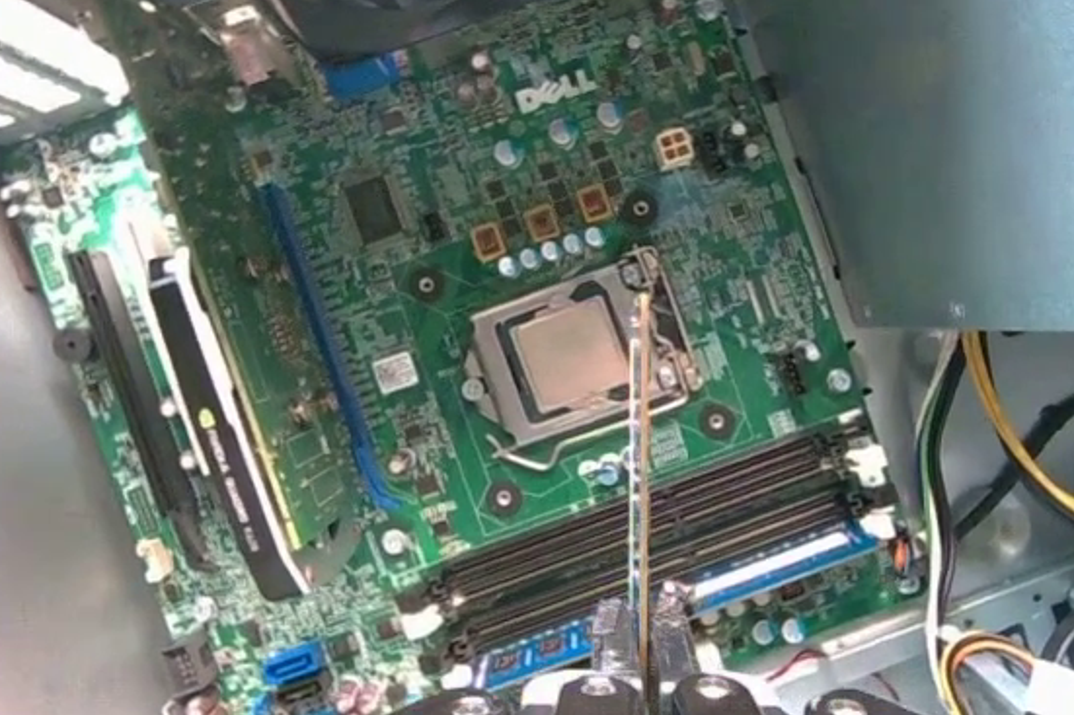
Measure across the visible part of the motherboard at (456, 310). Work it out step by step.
Real span ~ 24.4 cm
Edges: (93, 423), (797, 206)
Apparent span = sqrt((797 - 93)**2 + (423 - 206)**2) = 737 px
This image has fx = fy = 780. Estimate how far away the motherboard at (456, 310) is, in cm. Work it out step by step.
Depth = focal length * real span / apparent span = 780 * 24.4 / 737 = 25.8 cm
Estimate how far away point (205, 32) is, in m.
0.23
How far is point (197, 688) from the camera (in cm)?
24.3
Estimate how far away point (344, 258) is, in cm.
25.5
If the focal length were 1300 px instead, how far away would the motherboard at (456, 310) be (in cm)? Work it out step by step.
Depth = focal length * real span / apparent span = 1300 * 24.4 / 737 = 43.0 cm
